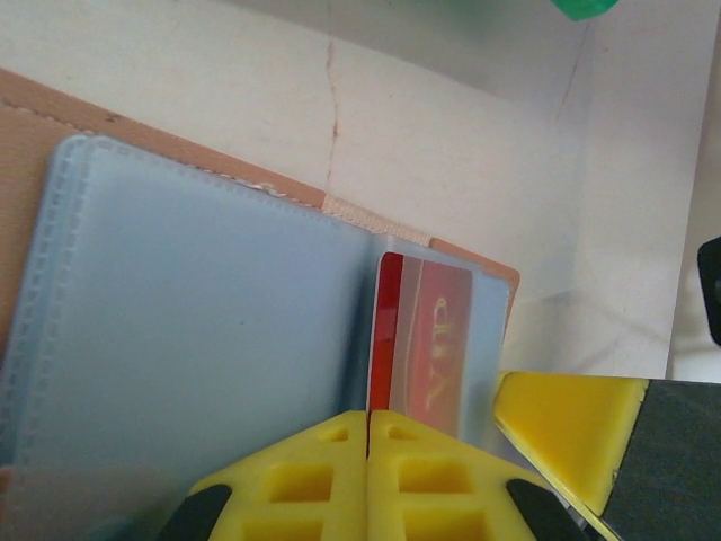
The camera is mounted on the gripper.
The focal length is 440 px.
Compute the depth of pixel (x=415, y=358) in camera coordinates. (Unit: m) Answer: ~0.110 meters
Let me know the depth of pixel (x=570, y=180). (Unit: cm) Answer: ~19.8 centimeters
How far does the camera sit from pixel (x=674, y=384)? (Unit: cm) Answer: ~11.1 centimeters
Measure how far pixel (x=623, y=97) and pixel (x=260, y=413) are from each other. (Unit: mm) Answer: ~250 millimeters
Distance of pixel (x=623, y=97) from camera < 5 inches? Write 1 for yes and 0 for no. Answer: 0
